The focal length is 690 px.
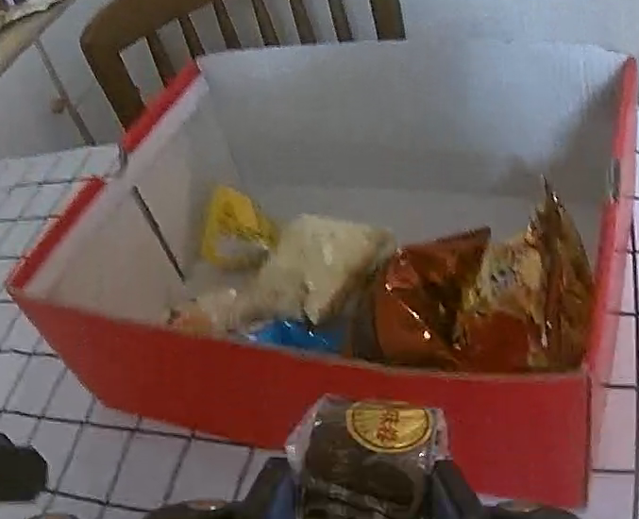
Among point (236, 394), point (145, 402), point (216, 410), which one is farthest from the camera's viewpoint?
point (145, 402)

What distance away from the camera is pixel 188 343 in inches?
10.76

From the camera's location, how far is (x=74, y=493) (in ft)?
1.18

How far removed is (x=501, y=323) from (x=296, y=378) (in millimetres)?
91

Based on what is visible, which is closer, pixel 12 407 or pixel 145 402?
pixel 145 402

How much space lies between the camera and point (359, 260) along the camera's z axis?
14.61 inches

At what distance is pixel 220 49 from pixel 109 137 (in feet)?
0.75

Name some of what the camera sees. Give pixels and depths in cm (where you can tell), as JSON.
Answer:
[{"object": "dark wrapped cake", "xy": [369, 467], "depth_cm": 13.4}, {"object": "red box", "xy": [322, 377]}]

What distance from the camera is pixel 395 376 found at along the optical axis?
0.755 feet

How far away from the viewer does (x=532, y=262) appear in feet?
0.95

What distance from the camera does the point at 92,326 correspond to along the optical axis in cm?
30.5

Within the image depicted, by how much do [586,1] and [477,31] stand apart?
0.19 meters

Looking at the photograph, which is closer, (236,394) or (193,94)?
(236,394)

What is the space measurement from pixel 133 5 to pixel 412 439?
887 millimetres

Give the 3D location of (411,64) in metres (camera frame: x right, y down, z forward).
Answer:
(0.052, -0.113, 0.393)

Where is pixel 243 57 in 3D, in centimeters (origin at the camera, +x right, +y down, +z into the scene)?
(-4.9, -12.9, 43.3)

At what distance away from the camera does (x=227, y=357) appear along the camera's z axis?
271mm

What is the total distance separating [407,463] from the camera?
0.13 meters
